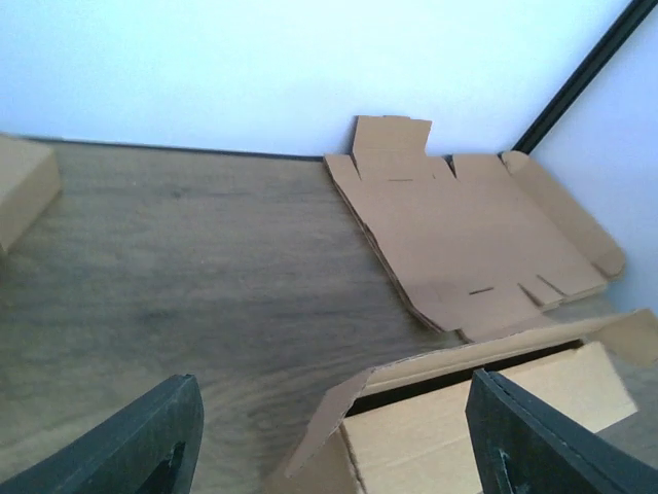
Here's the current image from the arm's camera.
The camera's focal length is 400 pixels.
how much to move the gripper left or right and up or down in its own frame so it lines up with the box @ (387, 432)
3 centimeters to the right, 12 centimeters down
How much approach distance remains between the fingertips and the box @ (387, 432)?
9 centimeters
